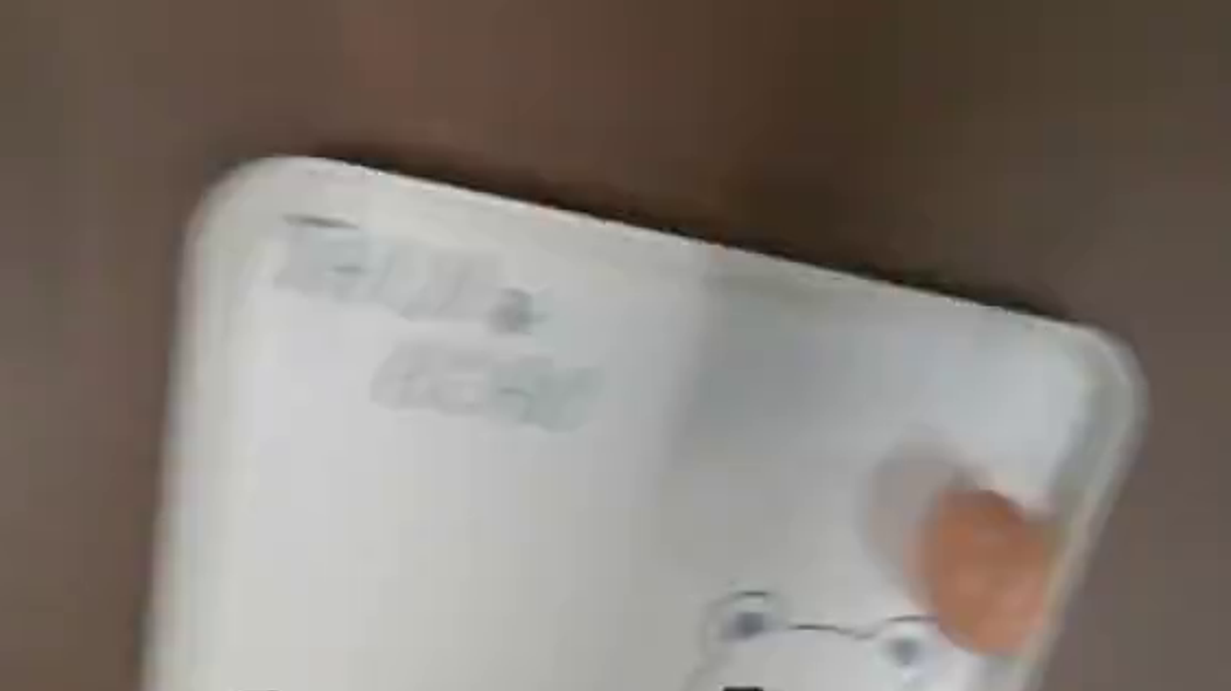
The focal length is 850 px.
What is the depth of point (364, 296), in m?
0.266
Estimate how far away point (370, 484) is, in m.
0.284
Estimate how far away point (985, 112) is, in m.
0.266
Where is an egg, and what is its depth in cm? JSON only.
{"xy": [980, 563], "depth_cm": 27.7}
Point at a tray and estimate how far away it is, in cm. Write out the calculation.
Pixel: (512, 512)
Opposite edges: (165, 447), (1051, 641)
Size in the image = sqrt((1051 - 165)^2 + (641 - 447)^2) = 907 px
Real size ≈ 33.0 cm
Distance = focal length * real size / size in the image = 850 * 33.0 / 907 = 30.9 cm
